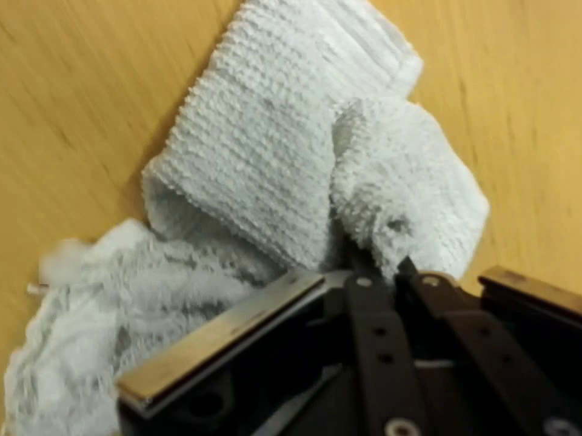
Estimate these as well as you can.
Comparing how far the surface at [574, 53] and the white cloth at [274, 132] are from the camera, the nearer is the white cloth at [274, 132].
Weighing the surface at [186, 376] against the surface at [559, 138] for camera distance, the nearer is the surface at [186, 376].
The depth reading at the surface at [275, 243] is 16 cm.
